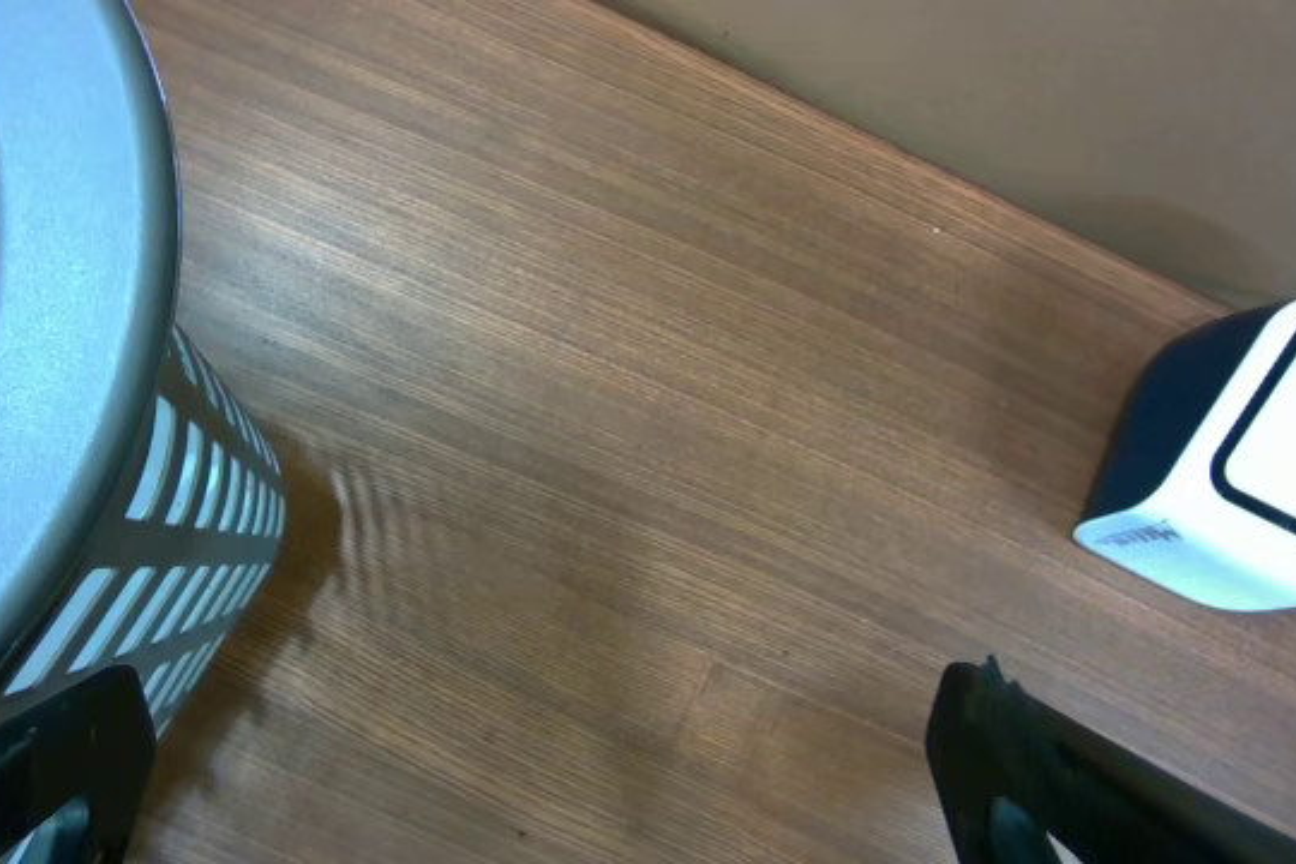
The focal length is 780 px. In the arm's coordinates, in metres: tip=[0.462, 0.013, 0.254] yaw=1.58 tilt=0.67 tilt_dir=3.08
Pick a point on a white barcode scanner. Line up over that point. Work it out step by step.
White barcode scanner: at (1196, 517)
Spot straight below the gripper: (502, 628)
Error right in the image ≈ 0.286 m
Error up in the image ≈ 0.049 m
Image right, in the arm's axes = (cos(yaw), sin(yaw)) = (cos(1.58), sin(1.58)) = (-0.009, 1.000)
Image up, in the arm's axes = (-sin(yaw), cos(yaw)) = (-1.000, -0.009)
Move = error right * image right + error up * image up = 0.286 * (-0.009, 1.000) + 0.049 * (-1.000, -0.009) = (-0.052, 0.286) m
Target = tip + move = (0.462, 0.013) + (-0.052, 0.286) = (0.410, 0.299) m
Length of the move = sqrt((-0.052)^2 + 0.286^2) = 0.291 m
Lined up before the move (within 0.02 m)? 0.291 >= 0.02, so no
